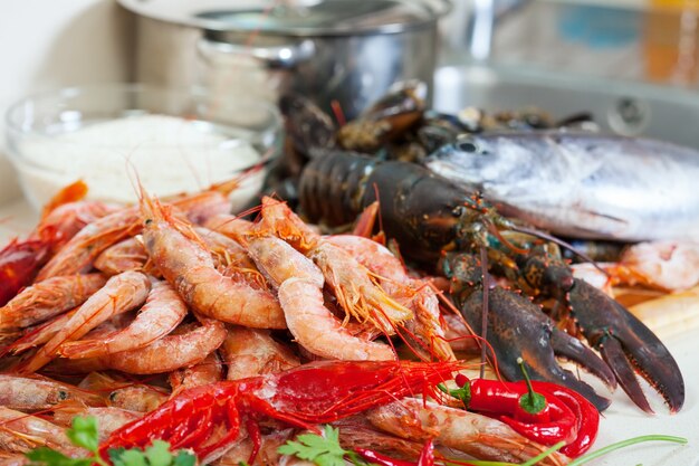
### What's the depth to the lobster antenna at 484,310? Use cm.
Approximately 84.0 cm.

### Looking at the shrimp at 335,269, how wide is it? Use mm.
Approximately 21 mm.

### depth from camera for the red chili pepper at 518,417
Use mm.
Approximately 788 mm.

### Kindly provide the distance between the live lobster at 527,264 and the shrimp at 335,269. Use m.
Approximately 0.155 m.

